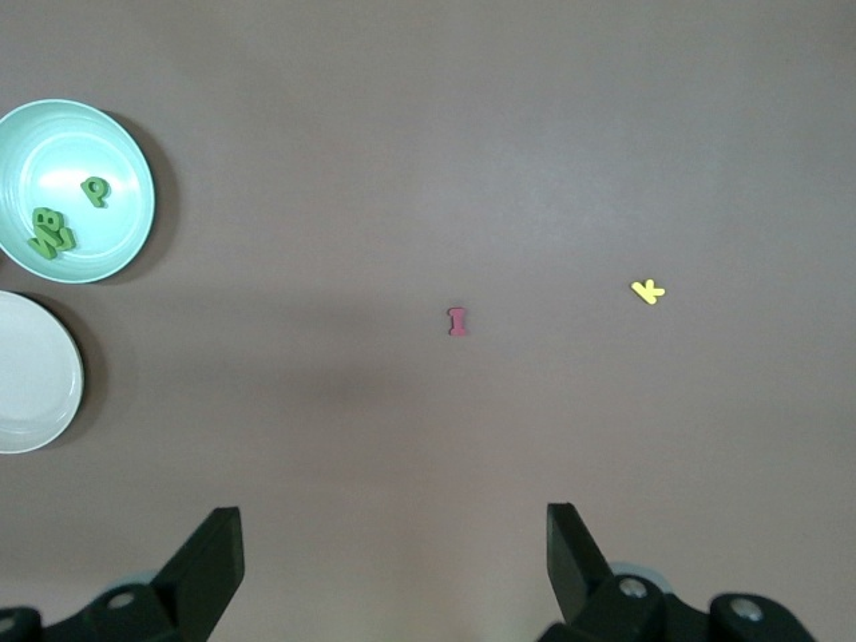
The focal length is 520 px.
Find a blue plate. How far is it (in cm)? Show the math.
Pixel: (58, 143)
Endpoints: (77, 103), (77, 282)
Apparent size = 282 - 103 = 179 px
Physical size ≈ 19.6 cm
Depth = focal length * physical size / apparent size = 520 * 19.6 / 179 = 56.9 cm
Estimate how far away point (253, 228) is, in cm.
59.5
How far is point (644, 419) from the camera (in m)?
0.618
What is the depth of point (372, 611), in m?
0.670
